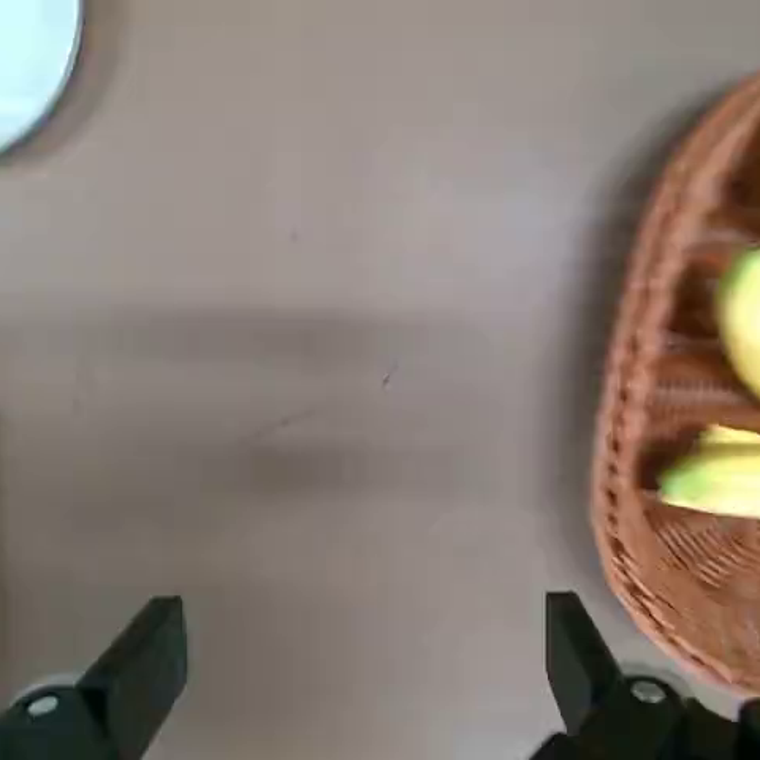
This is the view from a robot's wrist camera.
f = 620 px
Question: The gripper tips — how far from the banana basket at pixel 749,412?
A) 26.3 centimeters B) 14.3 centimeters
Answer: A

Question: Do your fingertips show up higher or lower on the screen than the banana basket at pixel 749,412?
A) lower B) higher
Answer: A

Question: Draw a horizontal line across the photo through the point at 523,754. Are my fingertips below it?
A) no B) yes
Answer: A

